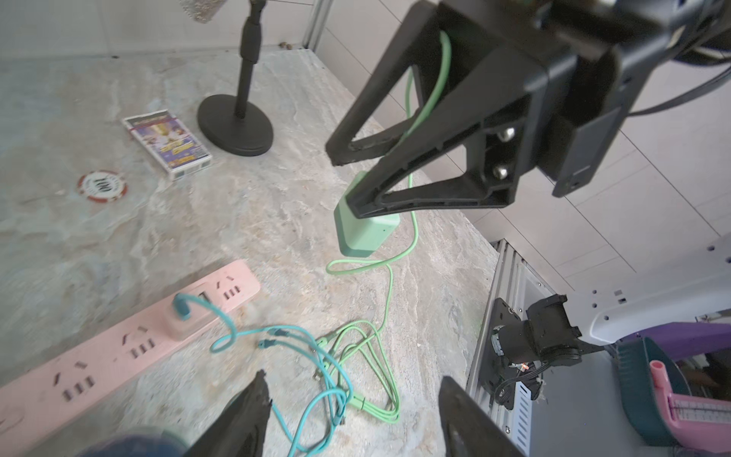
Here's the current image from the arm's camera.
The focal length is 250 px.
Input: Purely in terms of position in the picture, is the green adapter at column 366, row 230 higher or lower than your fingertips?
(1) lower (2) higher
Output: (2)
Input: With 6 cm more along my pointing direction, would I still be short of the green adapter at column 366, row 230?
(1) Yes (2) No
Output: (1)
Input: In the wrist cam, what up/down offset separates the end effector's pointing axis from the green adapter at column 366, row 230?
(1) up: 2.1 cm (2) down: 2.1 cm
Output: (1)
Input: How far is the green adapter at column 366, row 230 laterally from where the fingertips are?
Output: right: 0.7 cm
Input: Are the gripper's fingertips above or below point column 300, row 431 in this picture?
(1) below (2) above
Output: (2)
